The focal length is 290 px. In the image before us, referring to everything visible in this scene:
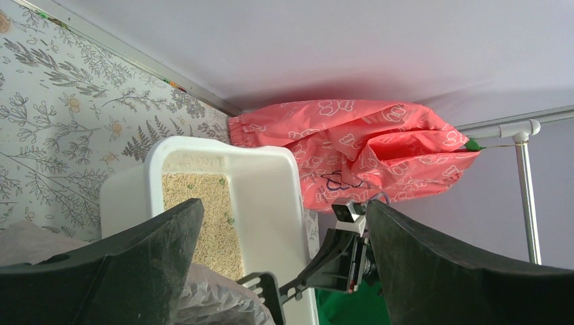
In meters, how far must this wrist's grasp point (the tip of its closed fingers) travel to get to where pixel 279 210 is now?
0.403

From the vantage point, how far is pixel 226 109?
2.084ft

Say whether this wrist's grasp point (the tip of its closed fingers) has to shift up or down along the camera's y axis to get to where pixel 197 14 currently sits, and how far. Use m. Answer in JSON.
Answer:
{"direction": "up", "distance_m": 0.226}

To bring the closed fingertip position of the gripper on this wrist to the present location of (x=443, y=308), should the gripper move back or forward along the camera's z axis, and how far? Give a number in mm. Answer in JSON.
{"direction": "back", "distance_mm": 73}

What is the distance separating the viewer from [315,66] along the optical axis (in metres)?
0.530

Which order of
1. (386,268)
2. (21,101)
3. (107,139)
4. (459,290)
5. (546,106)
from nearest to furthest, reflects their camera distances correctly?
(459,290) → (386,268) → (21,101) → (107,139) → (546,106)

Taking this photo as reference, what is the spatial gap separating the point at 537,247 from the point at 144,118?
30.62 inches

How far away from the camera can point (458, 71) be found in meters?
0.566

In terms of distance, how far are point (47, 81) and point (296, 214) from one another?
40.5 cm

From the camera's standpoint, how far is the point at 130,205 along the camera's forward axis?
12.50 inches

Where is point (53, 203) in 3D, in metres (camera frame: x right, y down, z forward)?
(-0.266, 0.043, 0.326)

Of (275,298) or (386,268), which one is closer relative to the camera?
(386,268)

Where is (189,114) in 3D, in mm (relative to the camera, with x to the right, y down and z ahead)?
(-180, -94, 529)

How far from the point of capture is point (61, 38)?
1.177 feet

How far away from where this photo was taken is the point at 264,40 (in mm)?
455

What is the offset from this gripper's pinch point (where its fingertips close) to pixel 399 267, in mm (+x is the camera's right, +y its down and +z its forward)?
(43, 19, -43)

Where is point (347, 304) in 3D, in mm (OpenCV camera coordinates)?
(168, 395, 823)

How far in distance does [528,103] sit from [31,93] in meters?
0.976

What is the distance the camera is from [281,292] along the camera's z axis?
16.57 inches

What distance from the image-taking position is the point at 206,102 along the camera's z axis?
58.0 centimetres

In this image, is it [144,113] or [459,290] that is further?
[144,113]

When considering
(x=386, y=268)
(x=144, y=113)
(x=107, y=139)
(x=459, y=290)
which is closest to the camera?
(x=459, y=290)

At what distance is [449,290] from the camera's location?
0.074 metres

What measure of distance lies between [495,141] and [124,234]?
702 mm

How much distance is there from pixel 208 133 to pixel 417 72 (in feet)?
1.393

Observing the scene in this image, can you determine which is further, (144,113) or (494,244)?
(494,244)

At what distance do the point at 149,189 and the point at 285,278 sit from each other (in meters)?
0.356
